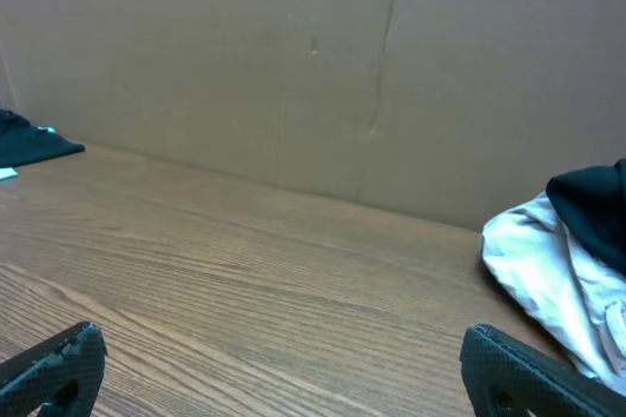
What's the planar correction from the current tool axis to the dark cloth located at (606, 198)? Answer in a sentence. You'd move 0.310 metres right and 0.076 metres down.
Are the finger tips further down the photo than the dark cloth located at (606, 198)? Yes.
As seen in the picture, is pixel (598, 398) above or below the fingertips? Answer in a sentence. Pixel (598, 398) appears below the fingertips in the picture.
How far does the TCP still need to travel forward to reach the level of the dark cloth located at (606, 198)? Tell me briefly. Estimated 0.263 metres.
